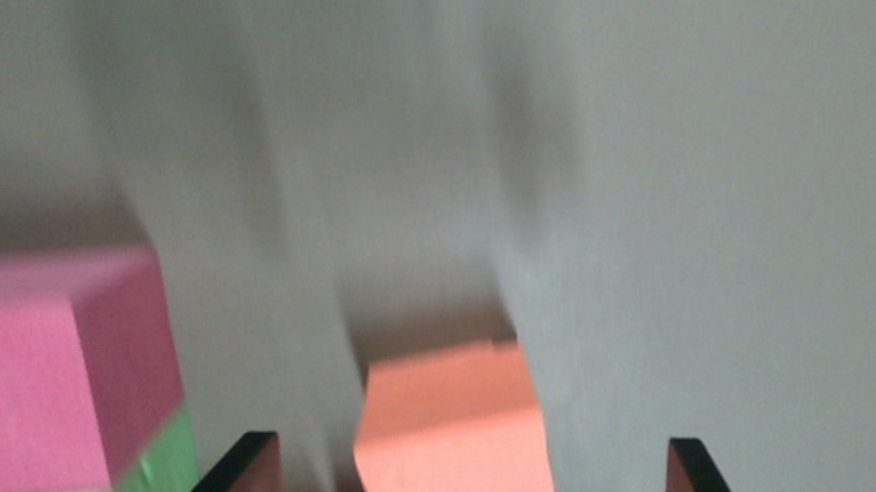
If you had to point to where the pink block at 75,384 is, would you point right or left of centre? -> Left.
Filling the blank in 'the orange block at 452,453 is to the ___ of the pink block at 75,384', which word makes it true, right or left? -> Right.
